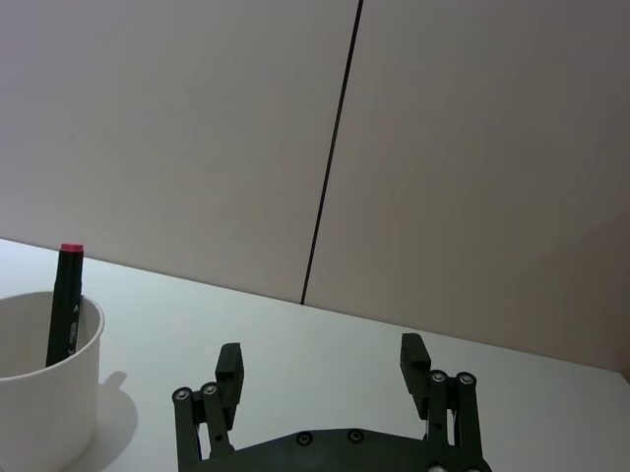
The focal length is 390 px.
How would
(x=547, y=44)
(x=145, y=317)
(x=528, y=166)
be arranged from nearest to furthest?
(x=547, y=44)
(x=528, y=166)
(x=145, y=317)

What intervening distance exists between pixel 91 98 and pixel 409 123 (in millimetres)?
351

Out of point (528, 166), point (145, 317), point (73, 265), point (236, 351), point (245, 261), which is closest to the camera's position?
point (236, 351)

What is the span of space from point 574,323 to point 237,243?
0.432 m

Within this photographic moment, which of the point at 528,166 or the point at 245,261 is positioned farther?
the point at 245,261

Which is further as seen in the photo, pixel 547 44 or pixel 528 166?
pixel 528 166

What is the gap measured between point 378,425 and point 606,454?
0.806 ft

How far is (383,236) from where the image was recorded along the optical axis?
1.505 ft

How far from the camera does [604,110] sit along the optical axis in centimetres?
36.8

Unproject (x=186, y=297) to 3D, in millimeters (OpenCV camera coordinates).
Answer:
(-160, 77, 489)

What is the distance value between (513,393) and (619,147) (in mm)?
288

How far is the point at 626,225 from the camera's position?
41.4 centimetres

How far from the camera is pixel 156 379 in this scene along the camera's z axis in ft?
1.242

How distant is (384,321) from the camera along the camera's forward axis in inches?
20.21

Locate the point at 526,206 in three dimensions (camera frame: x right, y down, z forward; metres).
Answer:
(0.232, -0.033, 0.420)

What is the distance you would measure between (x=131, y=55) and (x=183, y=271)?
264 mm

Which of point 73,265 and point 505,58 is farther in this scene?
point 505,58

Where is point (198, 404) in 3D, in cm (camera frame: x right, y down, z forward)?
(-4.4, 6.4, 14.7)

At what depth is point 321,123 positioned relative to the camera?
41.0 cm

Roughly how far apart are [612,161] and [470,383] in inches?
14.44

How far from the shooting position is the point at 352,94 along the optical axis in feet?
1.290

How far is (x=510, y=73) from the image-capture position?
1.197 feet

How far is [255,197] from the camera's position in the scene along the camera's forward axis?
45.8 centimetres
